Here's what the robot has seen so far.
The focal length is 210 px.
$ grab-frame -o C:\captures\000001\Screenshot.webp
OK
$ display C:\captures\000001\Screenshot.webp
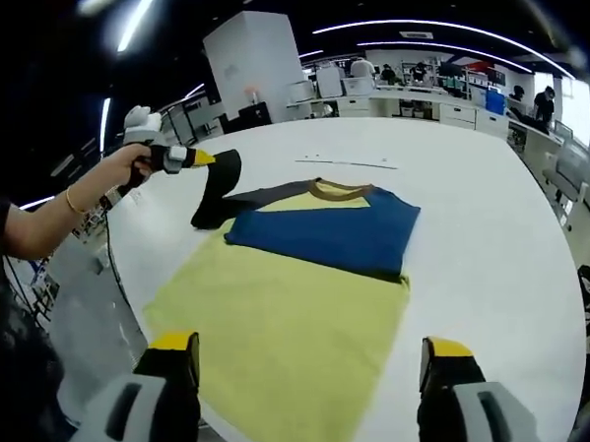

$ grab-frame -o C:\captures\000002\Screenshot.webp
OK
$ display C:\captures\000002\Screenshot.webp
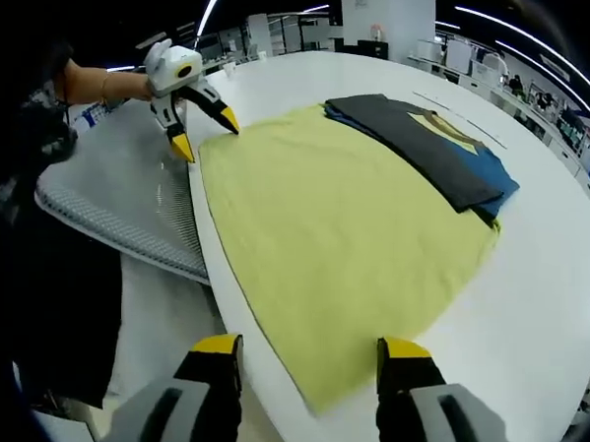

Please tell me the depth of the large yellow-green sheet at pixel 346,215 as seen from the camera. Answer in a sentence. I'd say 18.0 cm.
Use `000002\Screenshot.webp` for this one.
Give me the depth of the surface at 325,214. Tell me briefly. About 18.4 cm from the camera.
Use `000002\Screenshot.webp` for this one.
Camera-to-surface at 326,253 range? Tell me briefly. Looks like 15.8 cm.
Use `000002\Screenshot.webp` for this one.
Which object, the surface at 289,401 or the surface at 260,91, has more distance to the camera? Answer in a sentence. It's the surface at 260,91.
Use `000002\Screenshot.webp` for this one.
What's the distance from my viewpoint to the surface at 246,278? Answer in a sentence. Its depth is about 15.4 cm.
